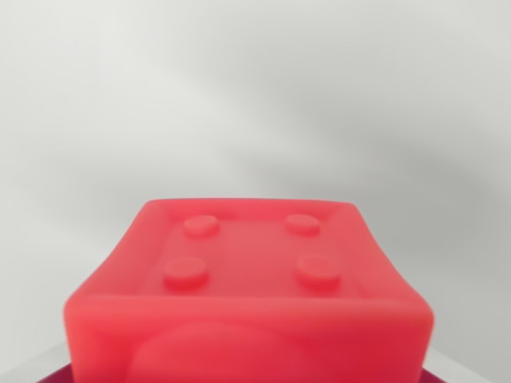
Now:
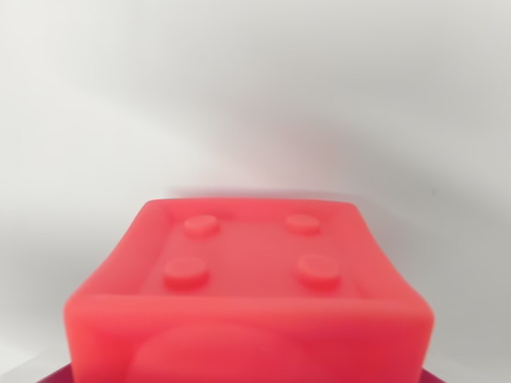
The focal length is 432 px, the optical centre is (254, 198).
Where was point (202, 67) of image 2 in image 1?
[136, 86]
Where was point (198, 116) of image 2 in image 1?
[134, 114]
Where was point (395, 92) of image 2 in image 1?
[251, 104]
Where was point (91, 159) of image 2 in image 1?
[69, 139]
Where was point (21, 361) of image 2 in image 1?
[21, 269]
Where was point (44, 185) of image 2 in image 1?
[39, 154]
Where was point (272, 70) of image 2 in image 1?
[177, 88]
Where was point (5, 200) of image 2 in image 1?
[15, 163]
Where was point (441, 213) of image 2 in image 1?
[283, 178]
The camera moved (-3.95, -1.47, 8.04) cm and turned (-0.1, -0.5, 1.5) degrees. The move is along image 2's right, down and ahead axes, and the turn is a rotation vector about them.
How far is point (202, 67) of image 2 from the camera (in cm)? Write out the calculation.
In image 1: (136, 86)
Lens distortion: small
Corrected for the turn = (136, 86) rotated by (0.1, 0.5, -1.5) degrees = (137, 89)
Shift in x = 137 - 202 = -65 px
Pixels from centre = 137 - 254 = -117 px
Depth = (focal length * move right - pixels from centre * move ahead) / shift = (432 * (-3.95) - (-117) * 8.04) / (-65) = (-1706.4 - (-940.68)) / (-65) = -765.72 / (-65) = 11.8 cm
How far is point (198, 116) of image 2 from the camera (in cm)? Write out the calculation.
In image 1: (134, 114)
Lens distortion: small
Corrected for the turn = (134, 114) rotated by (0.1, 0.5, -1.5) degrees = (136, 117)
Shift in x = 136 - 198 = -62 px
Pixels from centre = 136 - 254 = -118 px
Depth = (focal length * move right - pixels from centre * move ahead) / shift = (432 * (-3.95) - (-118) * 8.04) / (-62) = (-1706.4 - (-948.72)) / (-62) = -757.68 / (-62) = 12.2 cm
